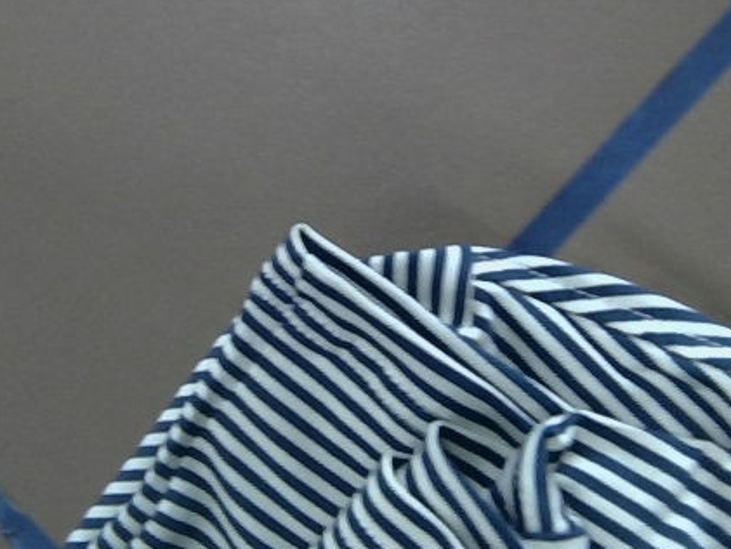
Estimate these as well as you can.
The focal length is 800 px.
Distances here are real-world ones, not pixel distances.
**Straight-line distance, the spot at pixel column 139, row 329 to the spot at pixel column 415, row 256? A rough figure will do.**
8 centimetres

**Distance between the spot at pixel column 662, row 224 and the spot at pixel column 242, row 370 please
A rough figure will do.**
11 centimetres

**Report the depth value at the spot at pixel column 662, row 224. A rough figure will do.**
20 centimetres

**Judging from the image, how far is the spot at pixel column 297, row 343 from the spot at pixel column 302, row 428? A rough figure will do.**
2 centimetres

